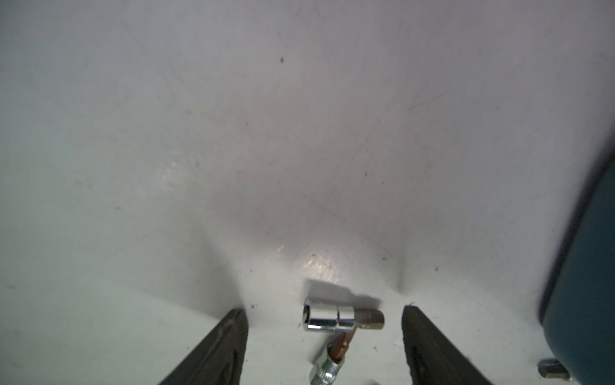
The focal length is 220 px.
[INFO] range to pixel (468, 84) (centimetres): 7
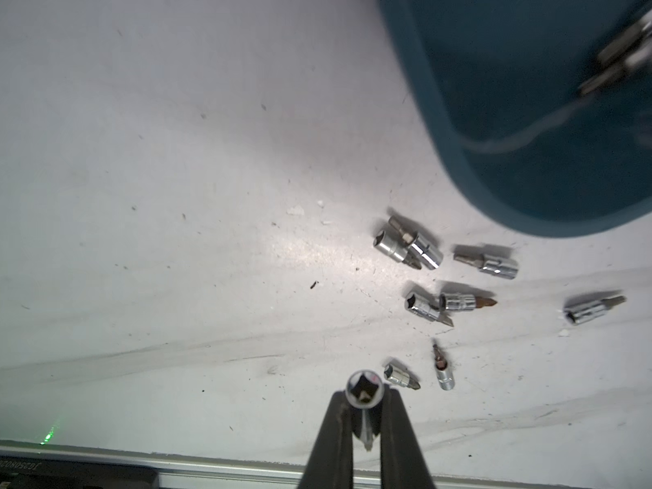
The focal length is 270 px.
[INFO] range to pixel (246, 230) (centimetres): 15
